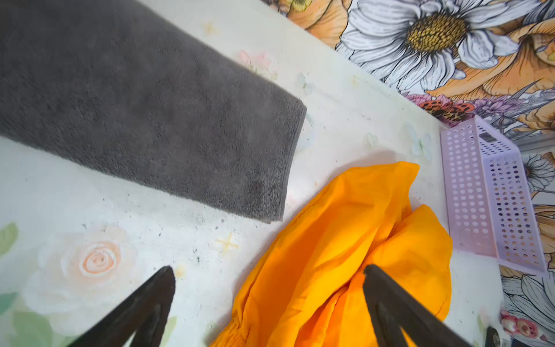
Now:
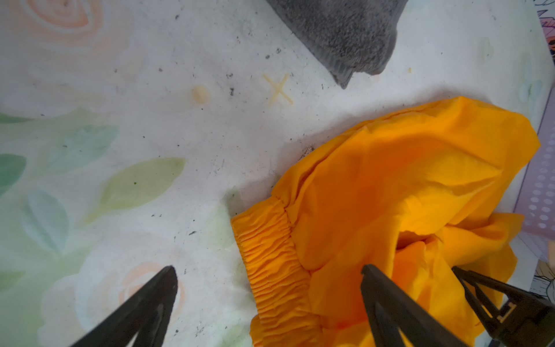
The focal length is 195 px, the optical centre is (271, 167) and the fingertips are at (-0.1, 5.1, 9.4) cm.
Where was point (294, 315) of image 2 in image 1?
out of view
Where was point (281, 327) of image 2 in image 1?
out of view
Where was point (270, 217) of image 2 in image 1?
[228, 339]
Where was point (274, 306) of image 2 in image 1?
out of view
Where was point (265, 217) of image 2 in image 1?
[224, 341]
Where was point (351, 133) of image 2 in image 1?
[269, 253]
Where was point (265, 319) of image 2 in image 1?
out of view
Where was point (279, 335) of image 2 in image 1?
out of view
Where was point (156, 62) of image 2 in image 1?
[152, 265]
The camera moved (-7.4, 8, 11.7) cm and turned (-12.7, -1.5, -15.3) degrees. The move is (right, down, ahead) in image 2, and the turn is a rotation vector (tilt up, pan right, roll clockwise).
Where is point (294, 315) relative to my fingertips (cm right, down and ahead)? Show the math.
In image 1: out of view, so can't triangulate
Depth by eye ≈ 14.2 cm
Right of the camera ≈ 1.7 cm
Down from the camera ≈ 10.1 cm
Offset = (right, down, depth) - fingertips = (1.7, 10.1, 14.2) - (-0.1, 5.1, 9.4) = (1.8, 5.0, 4.8) cm
If I closed now, would that point be between the fingertips? no
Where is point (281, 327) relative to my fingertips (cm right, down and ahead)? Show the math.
In image 1: out of view, so can't triangulate
Depth by eye ≈ 14.1 cm
Right of the camera ≈ 0.7 cm
Down from the camera ≈ 10.8 cm
Offset = (right, down, depth) - fingertips = (0.7, 10.8, 14.1) - (-0.1, 5.1, 9.4) = (0.8, 5.7, 4.7) cm
If I closed now, would that point be between the fingertips? no
